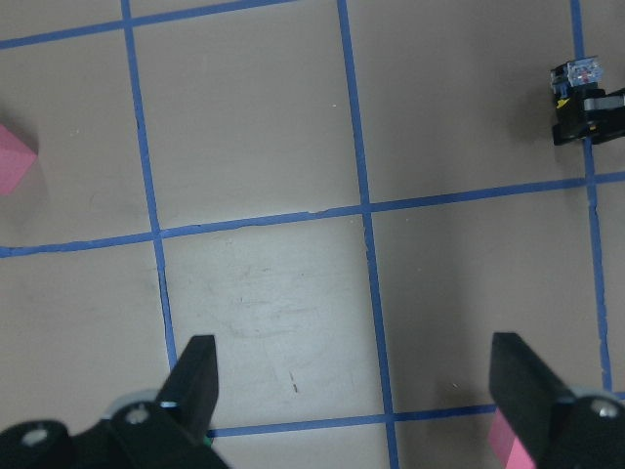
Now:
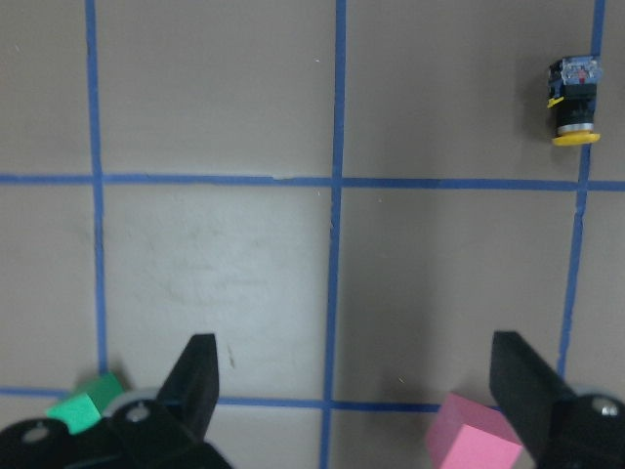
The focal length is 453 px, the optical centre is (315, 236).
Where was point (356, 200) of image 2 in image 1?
[386, 223]
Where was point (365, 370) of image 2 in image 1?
[419, 379]
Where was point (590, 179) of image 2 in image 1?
[596, 173]
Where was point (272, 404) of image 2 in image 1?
[337, 423]
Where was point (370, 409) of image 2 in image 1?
[430, 417]
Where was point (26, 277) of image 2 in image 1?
[102, 333]
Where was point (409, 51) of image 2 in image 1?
[413, 87]
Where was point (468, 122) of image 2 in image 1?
[476, 139]
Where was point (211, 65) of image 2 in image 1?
[244, 125]
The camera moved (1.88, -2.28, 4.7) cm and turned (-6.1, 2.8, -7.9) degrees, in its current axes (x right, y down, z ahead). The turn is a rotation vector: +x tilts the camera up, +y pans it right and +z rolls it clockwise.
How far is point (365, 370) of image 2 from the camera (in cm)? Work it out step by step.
In image 1: (419, 379)
Lens distortion: small
Corrected for the turn = (419, 379) rotated by (6.1, -2.8, 7.9) degrees = (377, 337)
Parallax in y = 337 - 370 = -33 px
Pixels from centre = 337 - 236 = 101 px
Depth = (focal length × move down - pixels from centre × move ahead) / parallax = (453 × (-2.28) - 101 × 4.7) / (-33) = (-1032.84 - 474.7) / (-33) = -1507.54 / (-33) = 45.7 cm
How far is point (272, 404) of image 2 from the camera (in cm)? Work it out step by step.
In image 1: (337, 423)
Lens distortion: small
Corrected for the turn = (337, 423) rotated by (6.1, -2.8, 7.9) degrees = (293, 369)
Parallax in y = 369 - 404 = -35 px
Pixels from centre = 369 - 236 = 133 px
Depth = (focal length × move down - pixels from centre × move ahead) / parallax = (453 × (-2.28) - 133 × 4.7) / (-35) = (-1032.84 - 625.1) / (-35) = -1657.94 / (-35) = 47.4 cm
